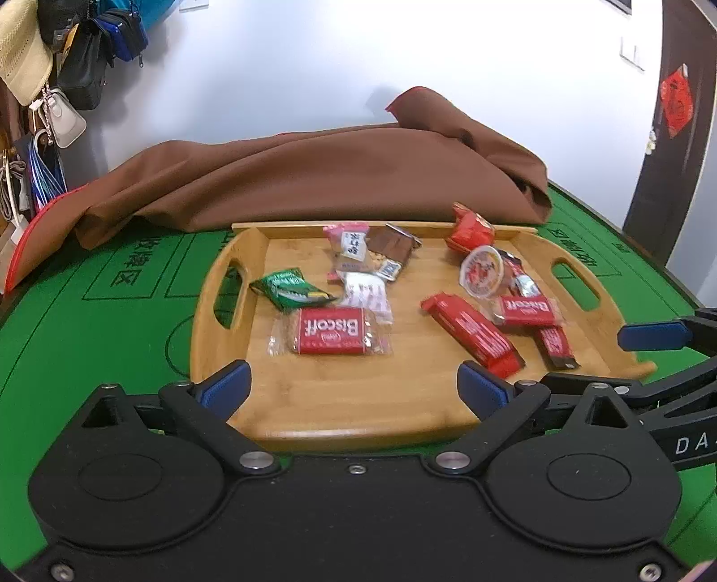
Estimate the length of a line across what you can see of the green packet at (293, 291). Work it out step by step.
Real size ≈ 3.3 cm
Edge pixels: (279, 309), (304, 278)
Size in pixels = sqrt((304 - 279)^2 + (309 - 278)^2) = 40 px
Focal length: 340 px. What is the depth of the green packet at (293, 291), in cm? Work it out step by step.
Distance = focal length * real size / size in pixels = 340 * 3.3 / 40 = 28.1 cm
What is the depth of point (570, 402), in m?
0.081
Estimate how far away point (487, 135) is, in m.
0.556
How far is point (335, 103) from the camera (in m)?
0.809
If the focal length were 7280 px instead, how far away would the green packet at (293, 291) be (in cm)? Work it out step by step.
Distance = focal length * real size / size in pixels = 7280 * 3.3 / 40 = 600.6 cm
